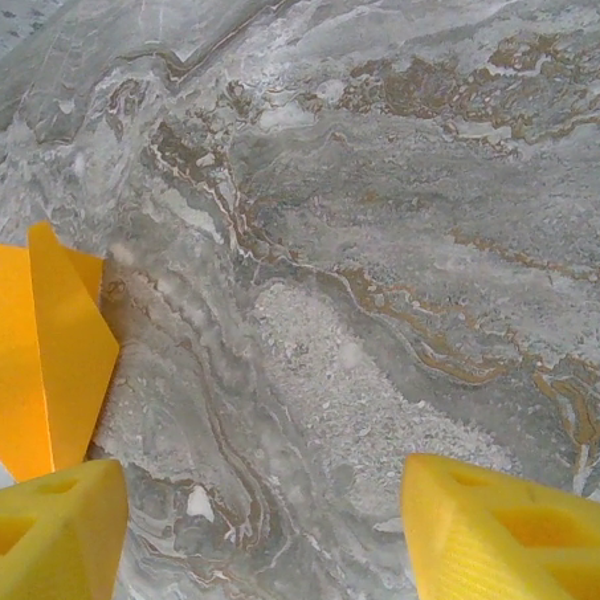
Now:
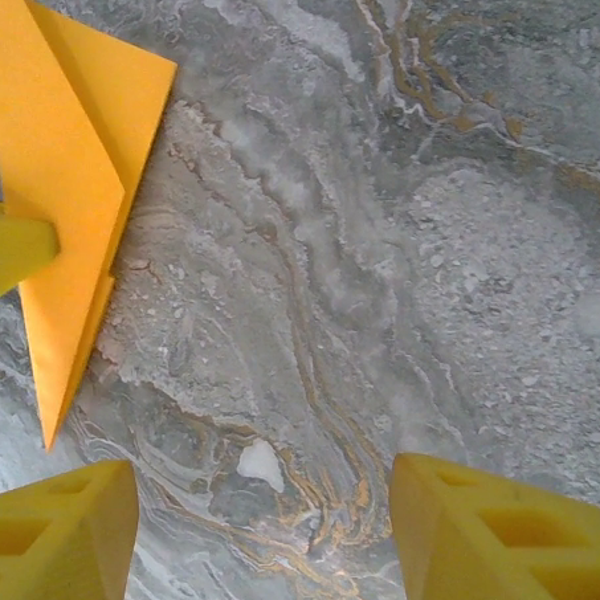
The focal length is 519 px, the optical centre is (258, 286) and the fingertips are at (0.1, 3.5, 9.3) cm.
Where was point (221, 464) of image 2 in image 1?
[177, 511]
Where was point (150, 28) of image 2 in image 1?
[116, 231]
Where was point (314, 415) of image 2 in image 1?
[224, 459]
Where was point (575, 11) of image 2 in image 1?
[310, 188]
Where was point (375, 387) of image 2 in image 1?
[252, 431]
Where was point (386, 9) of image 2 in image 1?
[228, 201]
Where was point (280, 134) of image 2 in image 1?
[186, 282]
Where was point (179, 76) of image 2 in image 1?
[133, 257]
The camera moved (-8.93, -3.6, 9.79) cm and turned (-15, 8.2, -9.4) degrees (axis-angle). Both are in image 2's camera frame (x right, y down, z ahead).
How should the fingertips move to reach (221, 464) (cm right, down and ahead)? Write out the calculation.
Same point in image 1: (177, 511)
Lens distortion: small
Without the rotation = (177, 511) rotated by (15, -8.2, 9.4) degrees = (83, 347)
Shift in x = 83 - 221 = -138 px
Pixels from centre = 83 - 258 = -175 px
Depth = (focal length · move right - pixels from centre · move ahead) / shift = (519 · (-8.93) - (-175) · 9.79) / (-138) = (-4634.67 - (-1713.25)) / (-138) = -2921.42 / (-138) = 21.2 cm
Right of the camera = (x - centre x) · depth / focal length = (221 - 258) · 21.2 / 519 = -1.5 cm
Down from the camera = (y - centre y) · depth / focal length = (464 - 286) · 21.2 / 519 = 7.3 cm
From the fingertips = (right, down, depth) - fingertips = (-1.5, 7.3, 21.2) - (0.1, 3.5, 9.3) = (-1.6, 3.8, 11.9) cm
Would closing now pinch that exact spot? no
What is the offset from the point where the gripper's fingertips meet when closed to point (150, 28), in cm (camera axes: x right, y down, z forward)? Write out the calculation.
Same point in image 1: (116, 231)
Lens distortion: small
Without the rotation = (116, 231) rotated by (15, -8.2, 9.4) degrees = (43, 47)
Shift in x = 43 - 150 = -107 px
Pixels from centre = 43 - 258 = -215 px
Depth = (focal length · move right - pixels from centre · move ahead) / shift = (519 · (-8.93) - (-215) · 9.79) / (-107) = (-4634.67 - (-2104.85)) / (-107) = -2529.82 / (-107) = 23.6 cm
Right of the camera ≈ -5.0 cm
Down from the camera ≈ -11.9 cm
From the fingertips = (right, down, depth) - fingertips = (-5.0, -11.9, 23.6) - (0.1, 3.5, 9.3) = (-5.1, -15.4, 14.3) cm
Would closing now pinch that exact spot? no
